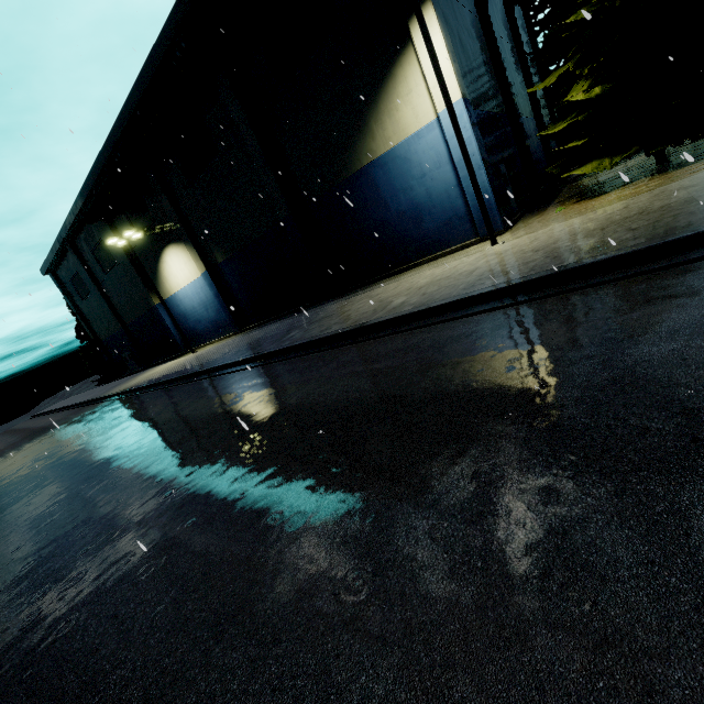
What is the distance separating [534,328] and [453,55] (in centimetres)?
1353

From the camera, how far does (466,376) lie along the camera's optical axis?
444 cm

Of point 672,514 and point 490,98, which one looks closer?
point 672,514

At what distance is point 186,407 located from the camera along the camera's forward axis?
1031cm

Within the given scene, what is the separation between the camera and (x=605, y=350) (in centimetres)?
364

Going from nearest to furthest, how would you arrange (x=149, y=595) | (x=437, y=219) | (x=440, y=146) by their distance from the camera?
(x=149, y=595) < (x=440, y=146) < (x=437, y=219)

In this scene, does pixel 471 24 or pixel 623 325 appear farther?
pixel 471 24

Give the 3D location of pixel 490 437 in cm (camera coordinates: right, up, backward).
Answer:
(124, -77, -317)

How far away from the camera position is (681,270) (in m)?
4.59

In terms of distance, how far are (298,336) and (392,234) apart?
8588 millimetres

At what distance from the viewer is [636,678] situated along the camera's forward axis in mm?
1412

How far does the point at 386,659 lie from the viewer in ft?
6.13

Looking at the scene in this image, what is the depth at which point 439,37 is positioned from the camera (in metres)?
12.5

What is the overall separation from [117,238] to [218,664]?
30084mm

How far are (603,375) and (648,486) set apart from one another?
142 centimetres

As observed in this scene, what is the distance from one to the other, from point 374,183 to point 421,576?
56.8 ft

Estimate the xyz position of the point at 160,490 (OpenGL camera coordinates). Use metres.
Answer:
(-2.94, -2.11, -5.38)

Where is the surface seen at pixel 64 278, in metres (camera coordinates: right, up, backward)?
(-35.14, 8.94, -43.00)

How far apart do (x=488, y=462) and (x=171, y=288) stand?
33.3 m

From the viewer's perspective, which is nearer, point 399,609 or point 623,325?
point 399,609

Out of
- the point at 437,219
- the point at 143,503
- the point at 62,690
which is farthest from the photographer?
the point at 437,219

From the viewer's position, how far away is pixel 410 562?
2340 millimetres

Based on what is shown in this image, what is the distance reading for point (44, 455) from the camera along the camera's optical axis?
13.6 metres
